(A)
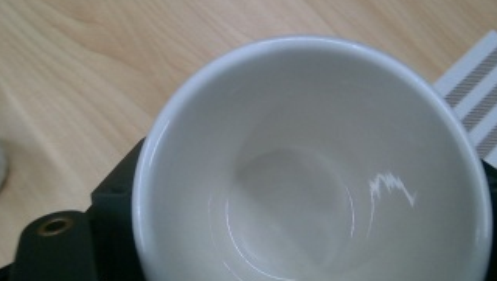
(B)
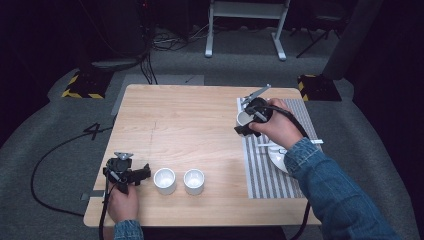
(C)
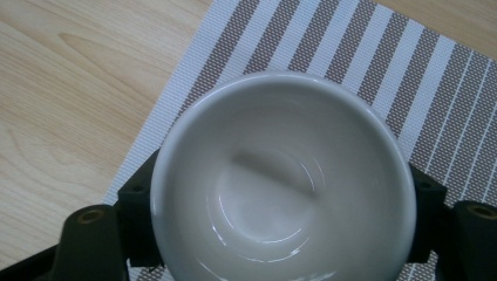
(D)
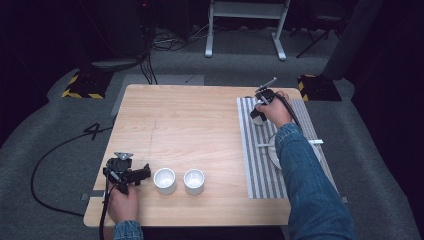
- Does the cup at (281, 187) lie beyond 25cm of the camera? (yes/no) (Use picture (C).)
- no
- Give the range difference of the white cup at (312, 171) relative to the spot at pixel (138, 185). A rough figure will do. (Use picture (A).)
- 4cm, approximately.
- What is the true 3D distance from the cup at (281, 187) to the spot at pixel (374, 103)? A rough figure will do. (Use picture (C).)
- Roughly 9cm.
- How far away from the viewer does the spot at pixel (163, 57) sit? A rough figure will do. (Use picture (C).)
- The depth is 15cm.
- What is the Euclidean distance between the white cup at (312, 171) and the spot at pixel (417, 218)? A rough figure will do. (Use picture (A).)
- ~4cm
